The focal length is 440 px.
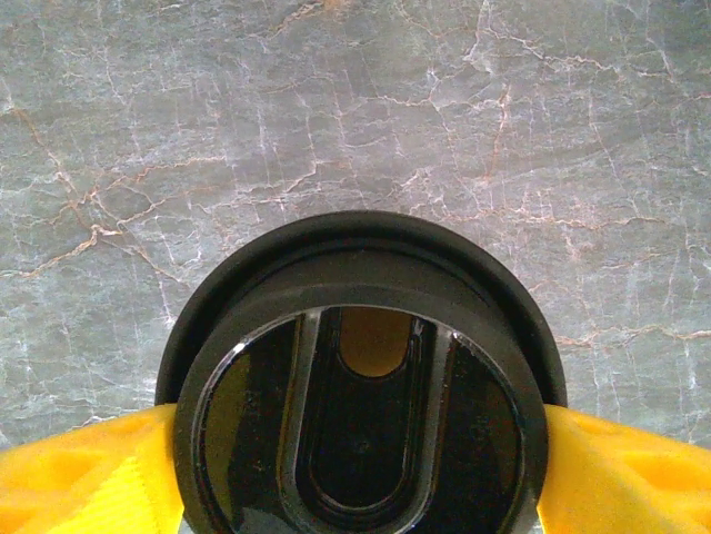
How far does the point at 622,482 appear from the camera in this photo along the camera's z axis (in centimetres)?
6.1

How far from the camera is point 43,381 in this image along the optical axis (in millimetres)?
207

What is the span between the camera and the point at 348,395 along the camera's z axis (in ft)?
0.297

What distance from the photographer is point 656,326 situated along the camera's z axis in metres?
0.200

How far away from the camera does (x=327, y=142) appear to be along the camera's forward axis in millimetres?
193

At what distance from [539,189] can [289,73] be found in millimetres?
122

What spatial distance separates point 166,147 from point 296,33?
0.077 meters

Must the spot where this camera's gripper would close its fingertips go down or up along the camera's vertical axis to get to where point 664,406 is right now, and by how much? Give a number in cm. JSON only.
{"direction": "down", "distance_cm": 3.2}

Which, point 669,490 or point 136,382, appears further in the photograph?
point 136,382

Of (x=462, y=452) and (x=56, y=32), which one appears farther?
(x=56, y=32)

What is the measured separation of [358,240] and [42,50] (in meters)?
0.192

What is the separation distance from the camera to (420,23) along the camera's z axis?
0.615ft

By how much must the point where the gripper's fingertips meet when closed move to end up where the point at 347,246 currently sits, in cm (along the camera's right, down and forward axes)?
(-0.3, -3.9, 0.1)

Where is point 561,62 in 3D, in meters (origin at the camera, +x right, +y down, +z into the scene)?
(0.088, -0.087, 0.188)

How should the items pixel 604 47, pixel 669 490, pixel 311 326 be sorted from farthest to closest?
pixel 604 47 → pixel 311 326 → pixel 669 490

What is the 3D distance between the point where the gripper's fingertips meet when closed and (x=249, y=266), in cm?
4.3

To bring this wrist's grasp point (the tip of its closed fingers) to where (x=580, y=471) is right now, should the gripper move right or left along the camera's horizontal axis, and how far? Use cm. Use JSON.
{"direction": "right", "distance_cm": 3.6}

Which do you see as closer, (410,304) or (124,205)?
(410,304)

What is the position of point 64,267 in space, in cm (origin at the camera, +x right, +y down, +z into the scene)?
(-13.8, 0.2, 20.1)

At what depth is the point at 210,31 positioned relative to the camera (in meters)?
0.189

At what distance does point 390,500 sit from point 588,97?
18.4 cm

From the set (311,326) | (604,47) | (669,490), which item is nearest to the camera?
(669,490)

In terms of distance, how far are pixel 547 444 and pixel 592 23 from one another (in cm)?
18.5

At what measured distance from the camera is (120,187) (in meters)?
0.197

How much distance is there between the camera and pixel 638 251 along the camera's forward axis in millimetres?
196

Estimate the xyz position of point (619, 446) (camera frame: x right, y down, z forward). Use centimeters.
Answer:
(4.3, 3.1, 7.2)
